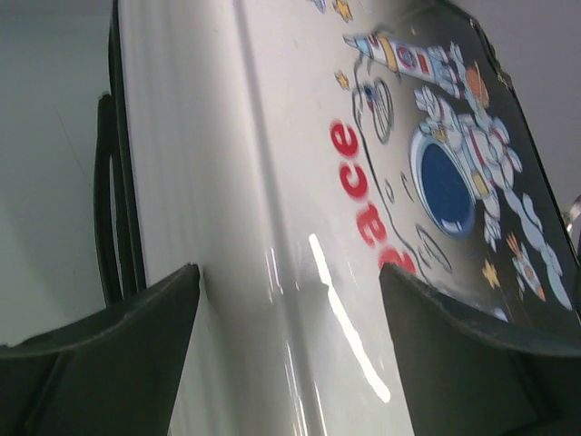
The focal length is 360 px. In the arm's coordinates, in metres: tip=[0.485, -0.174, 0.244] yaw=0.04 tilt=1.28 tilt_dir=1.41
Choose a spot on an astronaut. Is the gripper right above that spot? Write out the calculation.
Astronaut: at (481, 153)
Going straight down, the gripper lands at: (286, 263)
Gap right in the image ≈ 0.181 m
Gap up in the image ≈ 0.108 m
Image right, in the arm's axes = (cos(yaw), sin(yaw)) = (cos(0.04), sin(0.04)) = (0.999, 0.040)
Image up, in the arm's axes = (-sin(yaw), cos(yaw)) = (-0.040, 0.999)
Move = gap right × image right + gap up × image up = 0.181 × (0.999, 0.040) + 0.108 × (-0.040, 0.999) = (0.176, 0.115) m
Goal = tip + move = (0.485, -0.174) + (0.176, 0.115) = (0.661, -0.059) m
Length of the move = √(0.176² + 0.115²) = 0.210 m
Lined up (within 0.02 m)? 0.210 ≥ 0.02, so no
